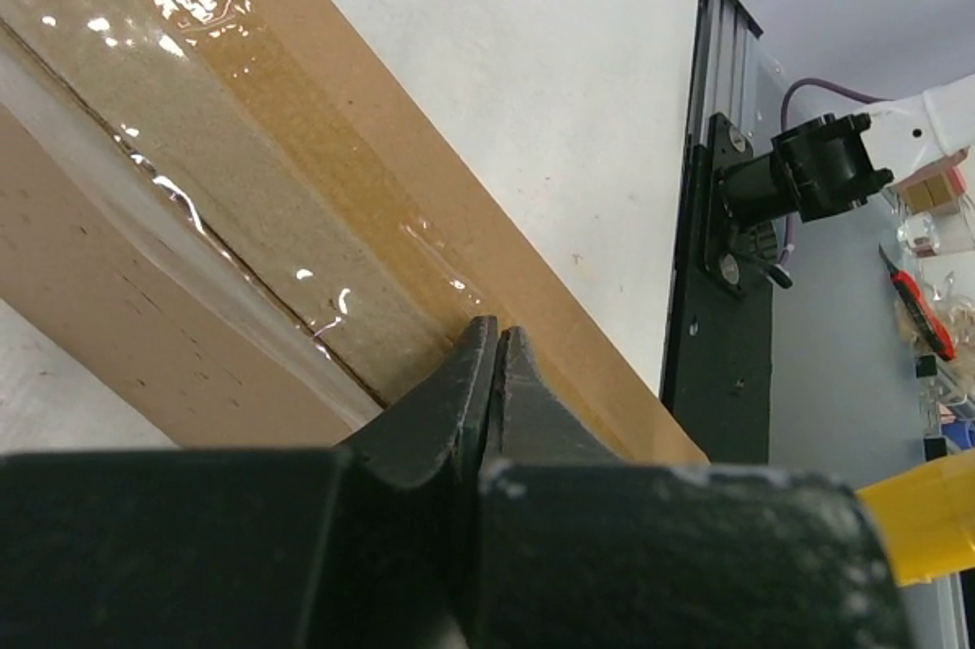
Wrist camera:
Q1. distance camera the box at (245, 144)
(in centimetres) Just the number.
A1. 13

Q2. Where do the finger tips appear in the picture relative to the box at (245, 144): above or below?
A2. below

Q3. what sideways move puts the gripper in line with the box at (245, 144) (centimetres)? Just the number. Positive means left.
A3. +5

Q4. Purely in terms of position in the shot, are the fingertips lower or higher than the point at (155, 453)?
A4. higher

